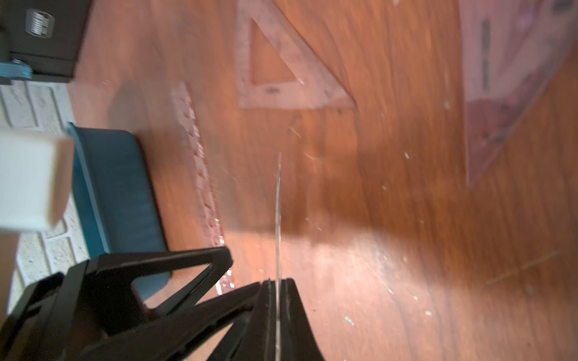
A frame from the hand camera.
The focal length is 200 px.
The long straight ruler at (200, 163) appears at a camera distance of 19.6 centimetres.
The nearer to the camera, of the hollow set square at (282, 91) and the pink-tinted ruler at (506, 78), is the pink-tinted ruler.
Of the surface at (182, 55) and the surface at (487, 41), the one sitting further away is the surface at (182, 55).
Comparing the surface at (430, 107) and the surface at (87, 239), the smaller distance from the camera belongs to the surface at (430, 107).
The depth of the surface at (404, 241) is 9.9 centimetres.
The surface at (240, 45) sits 14.0 centimetres from the camera.
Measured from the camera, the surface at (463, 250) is 8.5 centimetres away.
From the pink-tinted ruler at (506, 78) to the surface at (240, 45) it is 13.8 centimetres.
